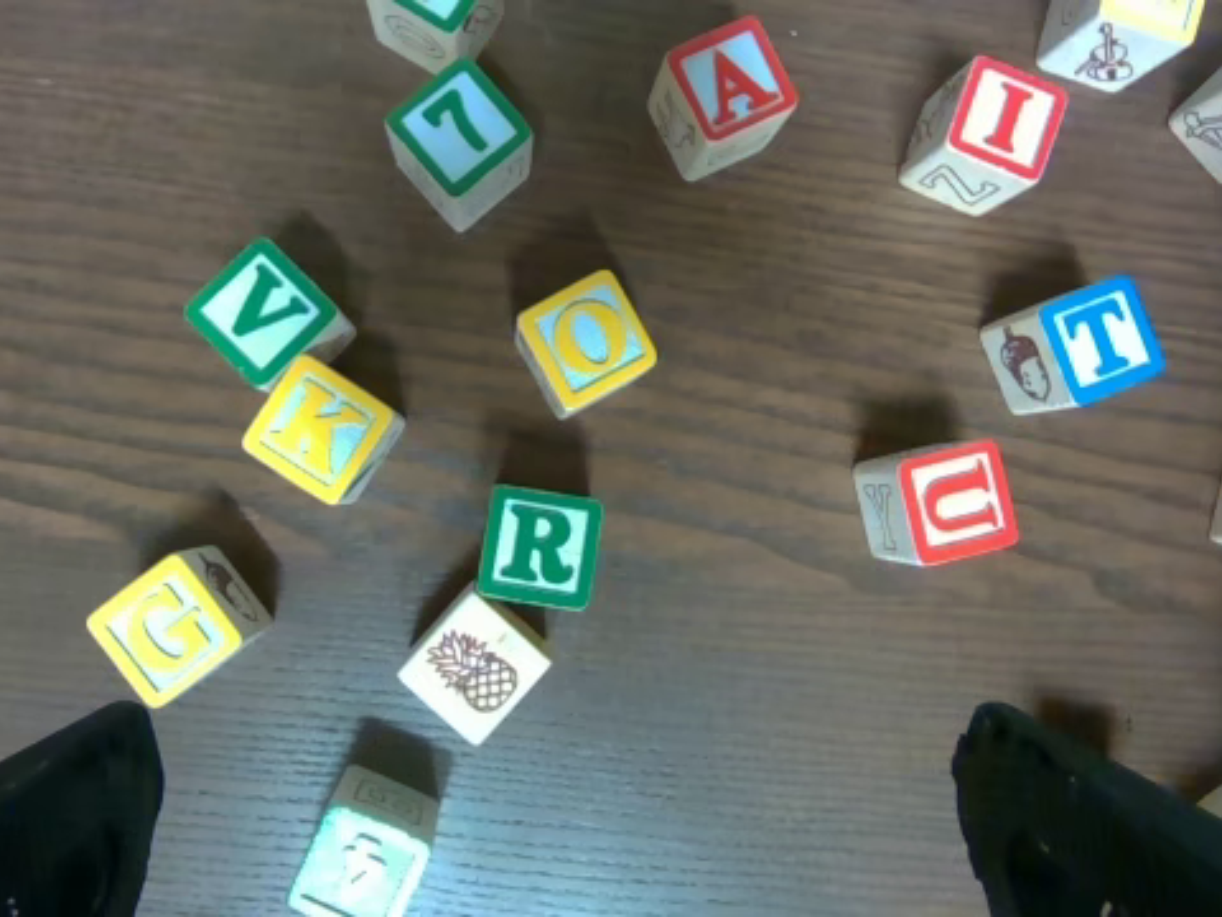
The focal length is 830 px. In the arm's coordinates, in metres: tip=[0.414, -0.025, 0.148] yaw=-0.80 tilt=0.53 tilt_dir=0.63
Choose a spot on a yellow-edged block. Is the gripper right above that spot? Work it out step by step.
Yellow-edged block: pixel (322, 434)
Spot straight below the gripper: (509, 618)
Offset right in the picture ≈ -0.051 m
Offset up in the picture ≈ 0.048 m
Picture right, in the arm's axes = (cos(yaw), sin(yaw)) = (cos(-0.80), sin(-0.80)) = (0.697, -0.717)
Picture up, in the arm's axes = (-sin(yaw), cos(yaw)) = (0.717, 0.697)
Move = offset right · picture right + offset up · picture up = -0.051 · (0.697, -0.717) + 0.048 · (0.717, 0.697) = (-0.001, 0.070) m
New position = tip + move = (0.414, -0.025) + (-0.001, 0.070) = (0.413, 0.045) m
Length of the move = √((-0.001)² + 0.070²) = 0.070 m
Lined up (within 0.02 m)? 0.070 ≥ 0.02, so no
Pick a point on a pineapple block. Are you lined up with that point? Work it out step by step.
Pineapple block: pixel (479, 661)
Spot straight below the gripper: (509, 618)
Offset right in the picture ≈ -0.008 m
Offset up in the picture ≈ -0.011 m
Picture right, in the arm's axes = (cos(yaw), sin(yaw)) = (cos(-0.80), sin(-0.80)) = (0.697, -0.717)
Picture up, in the arm's axes = (-sin(yaw), cos(yaw)) = (0.717, 0.697)
Move = offset right · picture right + offset up · picture up = -0.008 · (0.697, -0.717) + (-0.011) · (0.717, 0.697) = (-0.013, -0.002) m
New position = tip + move = (0.414, -0.025) + (-0.013, -0.002) = (0.401, -0.027) m
Length of the move = √((-0.013)² + (-0.002)²) = 0.013 m
Lined up (within 0.02 m)? 0.013 < 0.02, so yes
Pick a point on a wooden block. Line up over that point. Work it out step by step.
Wooden block: pixel (174, 625)
Spot straight below the gripper: (509, 618)
Offset right in the picture ≈ -0.087 m
Offset up in the picture ≈ -0.002 m
Picture right, in the arm's axes = (cos(yaw), sin(yaw)) = (cos(-0.80), sin(-0.80)) = (0.697, -0.717)
Picture up, in the arm's axes = (-sin(yaw), cos(yaw)) = (0.717, 0.697)
Move = offset right · picture right + offset up · picture up = -0.087 · (0.697, -0.717) + (-0.002) · (0.717, 0.697) = (-0.062, 0.061) m
New position = tip + move = (0.414, -0.025) + (-0.062, 0.061) = (0.352, 0.036) m
Length of the move = √((-0.062)² + 0.061²) = 0.087 m
Lined up to begin with (within 0.02 m)? 0.087 ≥ 0.02, so no
